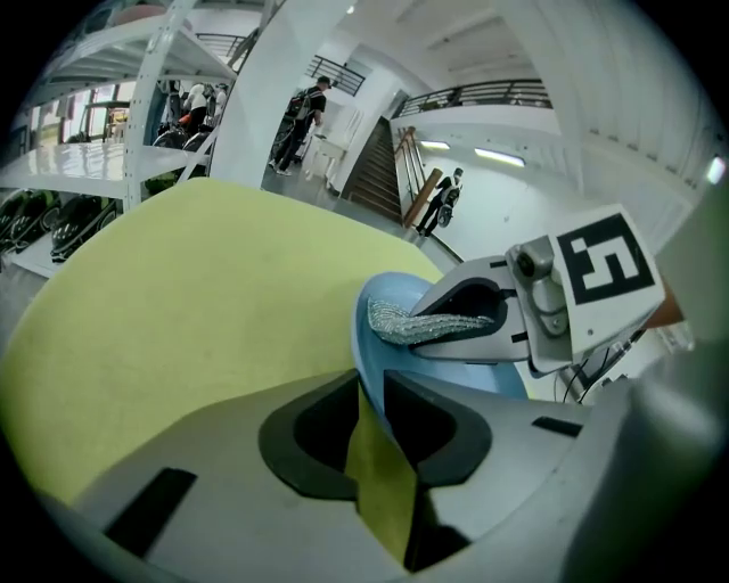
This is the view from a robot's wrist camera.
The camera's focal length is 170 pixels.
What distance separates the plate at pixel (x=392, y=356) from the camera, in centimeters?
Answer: 16.1 cm
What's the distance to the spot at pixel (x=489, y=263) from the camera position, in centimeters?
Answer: 14.4 cm
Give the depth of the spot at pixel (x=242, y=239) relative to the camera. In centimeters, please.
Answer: 18.2 cm
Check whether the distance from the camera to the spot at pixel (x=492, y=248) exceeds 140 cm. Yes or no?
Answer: yes
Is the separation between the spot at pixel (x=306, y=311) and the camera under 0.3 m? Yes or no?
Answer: yes
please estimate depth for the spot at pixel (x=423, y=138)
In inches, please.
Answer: 157.9 in
